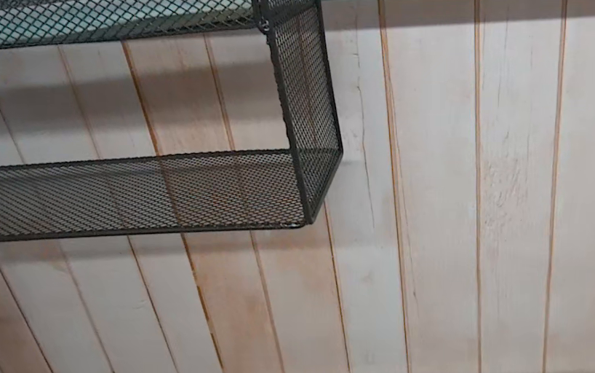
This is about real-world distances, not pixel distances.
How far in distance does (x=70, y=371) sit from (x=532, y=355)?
0.493m

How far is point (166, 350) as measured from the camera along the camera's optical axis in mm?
564

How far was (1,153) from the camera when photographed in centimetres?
50.8

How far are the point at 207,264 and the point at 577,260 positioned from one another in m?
0.350

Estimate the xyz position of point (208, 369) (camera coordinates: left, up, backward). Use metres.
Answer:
(0.087, -0.184, -0.562)

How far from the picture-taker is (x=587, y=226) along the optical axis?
0.383m

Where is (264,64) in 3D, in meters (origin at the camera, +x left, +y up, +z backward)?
(0.021, 0.090, -0.415)

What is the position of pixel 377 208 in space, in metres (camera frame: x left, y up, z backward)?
(-0.073, -0.019, -0.435)

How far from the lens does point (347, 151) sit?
423mm

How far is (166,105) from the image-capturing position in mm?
451

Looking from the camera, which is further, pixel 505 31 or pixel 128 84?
pixel 128 84

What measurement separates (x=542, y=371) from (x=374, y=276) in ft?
0.665

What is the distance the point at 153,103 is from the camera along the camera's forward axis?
454 millimetres

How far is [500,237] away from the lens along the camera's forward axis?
16.23 inches

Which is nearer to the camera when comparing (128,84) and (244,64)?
(244,64)

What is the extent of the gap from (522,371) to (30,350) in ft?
1.697

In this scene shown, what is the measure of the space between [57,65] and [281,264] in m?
0.234

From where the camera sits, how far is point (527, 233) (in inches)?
15.87

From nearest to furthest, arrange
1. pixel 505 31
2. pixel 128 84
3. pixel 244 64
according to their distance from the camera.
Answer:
pixel 505 31, pixel 244 64, pixel 128 84

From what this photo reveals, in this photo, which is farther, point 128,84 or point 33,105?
point 33,105

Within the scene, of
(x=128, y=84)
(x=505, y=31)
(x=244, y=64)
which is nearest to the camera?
(x=505, y=31)

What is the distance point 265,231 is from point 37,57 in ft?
0.709

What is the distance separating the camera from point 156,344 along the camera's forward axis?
1.847 feet
